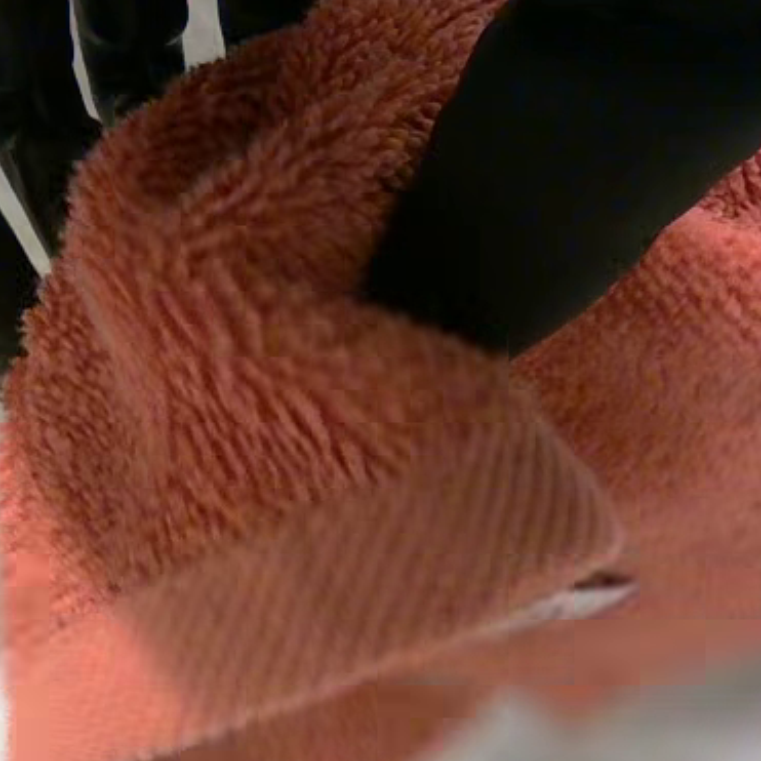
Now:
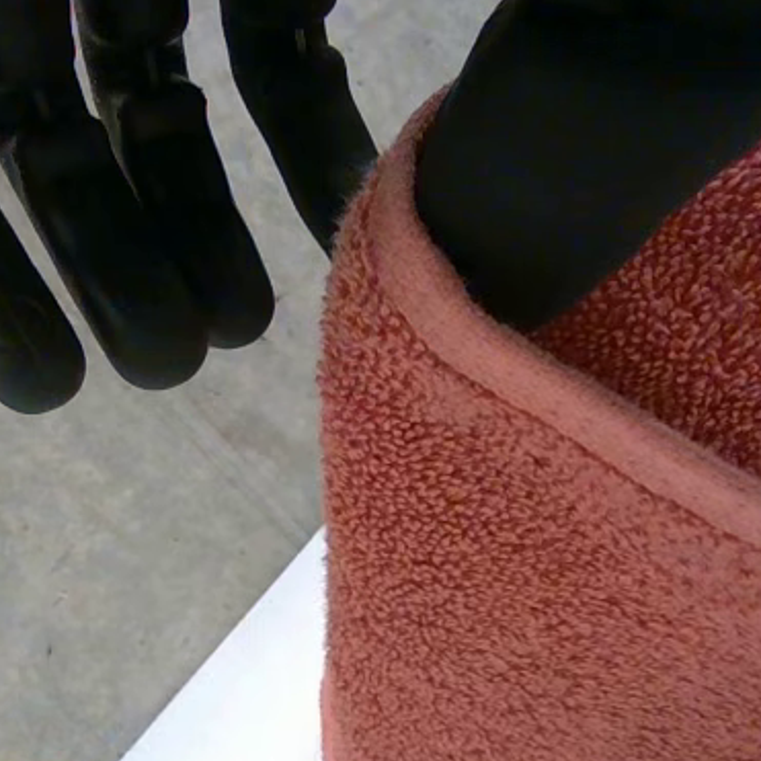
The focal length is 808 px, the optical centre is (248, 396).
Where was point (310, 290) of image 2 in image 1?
hidden
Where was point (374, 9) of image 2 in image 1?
out of view
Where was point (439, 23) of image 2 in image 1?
out of view
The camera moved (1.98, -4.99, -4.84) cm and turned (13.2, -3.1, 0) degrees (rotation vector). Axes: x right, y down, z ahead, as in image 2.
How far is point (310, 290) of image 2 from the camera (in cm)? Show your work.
In image 1: hidden, so can't triangulate
Depth: about 73.7 cm
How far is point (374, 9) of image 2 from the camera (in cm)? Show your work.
In image 1: out of view, so can't triangulate
Depth: about 80.0 cm
